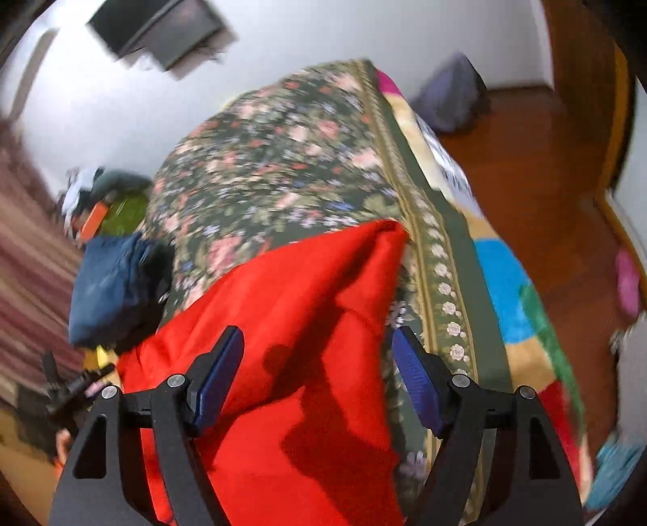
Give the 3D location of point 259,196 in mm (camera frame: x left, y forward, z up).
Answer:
(82, 349, 108)

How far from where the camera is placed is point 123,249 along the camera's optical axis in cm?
40.0

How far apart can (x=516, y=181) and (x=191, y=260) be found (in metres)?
1.165

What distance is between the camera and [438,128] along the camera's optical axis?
987mm

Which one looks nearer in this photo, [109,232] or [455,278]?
[455,278]

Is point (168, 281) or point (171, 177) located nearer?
point (168, 281)

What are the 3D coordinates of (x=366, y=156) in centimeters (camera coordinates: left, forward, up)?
(-9.5, 41.9, 20.9)

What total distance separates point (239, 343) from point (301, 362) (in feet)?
0.207

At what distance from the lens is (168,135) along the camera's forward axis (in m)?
1.217

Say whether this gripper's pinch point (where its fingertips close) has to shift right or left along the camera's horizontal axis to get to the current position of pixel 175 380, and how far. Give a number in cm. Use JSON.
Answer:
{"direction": "left", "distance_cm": 4.8}

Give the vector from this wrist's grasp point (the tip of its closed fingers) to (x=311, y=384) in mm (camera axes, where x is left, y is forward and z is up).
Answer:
(3, 14, -35)

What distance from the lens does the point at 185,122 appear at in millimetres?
1176

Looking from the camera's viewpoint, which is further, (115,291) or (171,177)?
(171,177)

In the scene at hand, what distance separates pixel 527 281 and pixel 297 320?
0.767 ft

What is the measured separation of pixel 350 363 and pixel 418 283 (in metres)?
0.091

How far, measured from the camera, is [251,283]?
204 mm

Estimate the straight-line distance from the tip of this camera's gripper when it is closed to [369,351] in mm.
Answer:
43

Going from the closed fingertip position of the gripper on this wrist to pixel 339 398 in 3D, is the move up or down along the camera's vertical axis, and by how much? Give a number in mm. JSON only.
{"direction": "down", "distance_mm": 40}

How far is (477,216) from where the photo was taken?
0.803ft

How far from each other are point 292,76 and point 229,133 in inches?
9.17

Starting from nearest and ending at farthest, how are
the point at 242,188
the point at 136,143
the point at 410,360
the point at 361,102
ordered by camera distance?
the point at 410,360 < the point at 242,188 < the point at 361,102 < the point at 136,143

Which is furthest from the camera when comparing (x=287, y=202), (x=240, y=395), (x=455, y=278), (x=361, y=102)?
(x=361, y=102)

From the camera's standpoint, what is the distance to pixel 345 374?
0.468 ft

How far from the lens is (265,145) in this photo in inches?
21.08

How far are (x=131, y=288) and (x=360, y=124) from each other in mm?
576

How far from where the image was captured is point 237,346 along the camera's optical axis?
100 mm

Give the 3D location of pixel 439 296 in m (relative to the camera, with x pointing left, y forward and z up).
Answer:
(-0.100, 0.180, -0.022)
